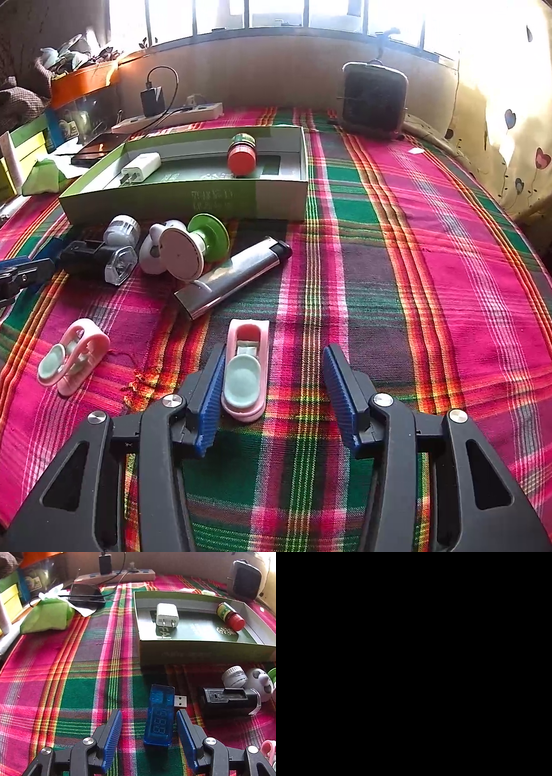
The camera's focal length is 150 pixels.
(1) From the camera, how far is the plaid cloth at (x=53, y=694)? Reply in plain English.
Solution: 14.0 centimetres or so.
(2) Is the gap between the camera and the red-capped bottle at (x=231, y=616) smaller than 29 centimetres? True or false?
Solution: true
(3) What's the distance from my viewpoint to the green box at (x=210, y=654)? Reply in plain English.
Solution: 15.2 centimetres, roughly.
